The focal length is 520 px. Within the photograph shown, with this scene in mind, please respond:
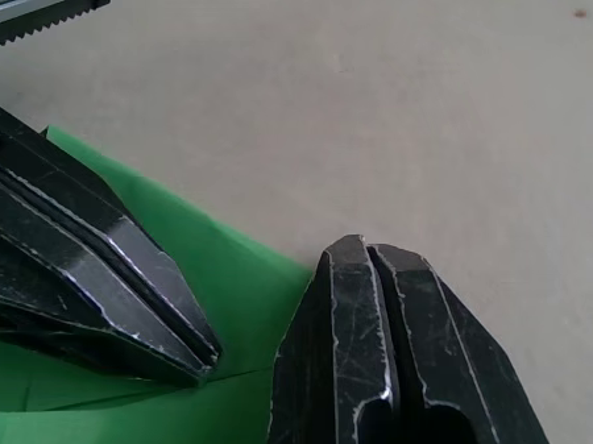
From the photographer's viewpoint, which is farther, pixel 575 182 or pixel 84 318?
pixel 575 182

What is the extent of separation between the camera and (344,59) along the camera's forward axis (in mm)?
148

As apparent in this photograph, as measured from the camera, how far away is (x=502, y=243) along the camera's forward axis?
0.110 metres

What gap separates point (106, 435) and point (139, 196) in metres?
0.047

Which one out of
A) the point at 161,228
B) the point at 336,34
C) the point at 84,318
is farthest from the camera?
the point at 336,34

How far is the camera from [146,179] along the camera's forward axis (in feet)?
0.387

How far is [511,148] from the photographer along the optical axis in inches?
4.95

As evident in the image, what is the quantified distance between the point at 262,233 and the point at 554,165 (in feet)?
0.238

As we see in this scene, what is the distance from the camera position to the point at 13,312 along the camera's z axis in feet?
0.278

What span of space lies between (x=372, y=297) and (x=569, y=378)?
47mm

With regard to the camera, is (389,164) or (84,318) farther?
(389,164)

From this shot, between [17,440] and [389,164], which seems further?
[389,164]

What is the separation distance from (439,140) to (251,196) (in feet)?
0.163

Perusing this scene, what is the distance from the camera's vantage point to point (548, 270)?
10.5 cm

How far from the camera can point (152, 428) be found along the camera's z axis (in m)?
0.092

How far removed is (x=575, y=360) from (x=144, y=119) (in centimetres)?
11.4

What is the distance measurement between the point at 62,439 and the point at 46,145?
53mm

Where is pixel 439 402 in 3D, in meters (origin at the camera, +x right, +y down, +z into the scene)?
(0.016, 0.020, 0.057)

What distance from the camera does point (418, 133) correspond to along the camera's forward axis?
13.0 centimetres

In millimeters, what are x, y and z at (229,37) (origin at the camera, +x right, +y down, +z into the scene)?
(-20, -56, 154)

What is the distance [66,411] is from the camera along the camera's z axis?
3.65 inches

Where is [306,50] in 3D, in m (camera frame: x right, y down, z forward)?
(0.003, -0.051, 0.150)

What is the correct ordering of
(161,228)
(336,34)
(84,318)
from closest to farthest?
(84,318)
(161,228)
(336,34)
